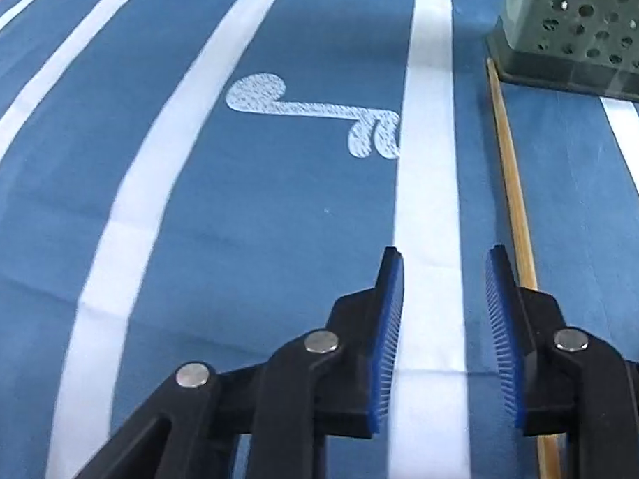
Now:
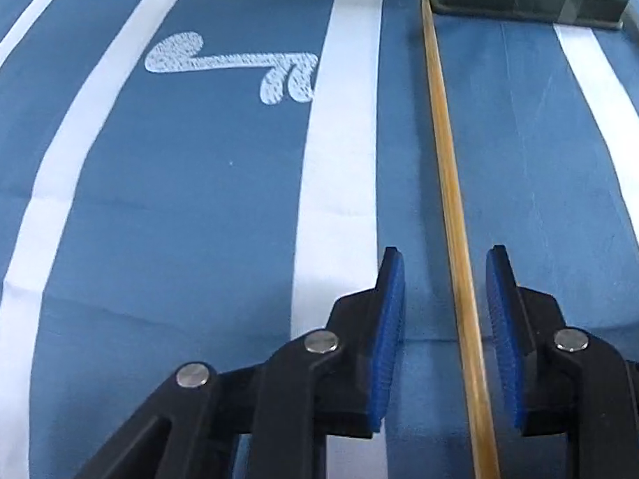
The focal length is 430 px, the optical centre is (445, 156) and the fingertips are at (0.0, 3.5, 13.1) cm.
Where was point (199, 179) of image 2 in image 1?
[296, 223]
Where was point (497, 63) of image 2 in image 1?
[556, 133]
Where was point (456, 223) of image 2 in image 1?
[528, 278]
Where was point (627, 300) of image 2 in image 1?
out of view
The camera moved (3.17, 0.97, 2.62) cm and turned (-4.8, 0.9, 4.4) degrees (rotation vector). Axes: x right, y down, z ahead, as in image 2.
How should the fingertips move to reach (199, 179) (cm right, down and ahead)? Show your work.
Same point in image 1: (296, 223)
Lens distortion: too large to triangulate
Depth by eye: about 14.8 cm
Right of the camera: about -9.6 cm
Down from the camera: about 0.9 cm
Offset = (right, down, depth) - fingertips = (-9.6, 0.9, 14.8) - (0.0, 3.5, 13.1) = (-9.6, -2.6, 1.7) cm
Is that point where the fingertips would close? no
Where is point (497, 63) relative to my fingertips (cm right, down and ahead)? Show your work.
Same point in image 1: (556, 133)
Lens distortion: small
Without the rotation = (556, 133) rotated by (4.8, -0.9, -4.4) degrees = (546, 89)
Shift in x = 546 - 497 = 49 px
Pixels from centre = 546 - 445 = 101 px
Depth = (focal length * move right - pixels from centre * move ahead) / shift = (430 * 3.17 - 101 * 2.62) / 49 = (1363.1 - 264.62) / 49 = 1098.48 / 49 = 22.4 cm
Right of the camera: about 2.8 cm
Down from the camera: about -5.0 cm
Offset = (right, down, depth) - fingertips = (2.8, -5.0, 22.4) - (0.0, 3.5, 13.1) = (2.8, -8.5, 9.3) cm
Is that point where the fingertips would close? no
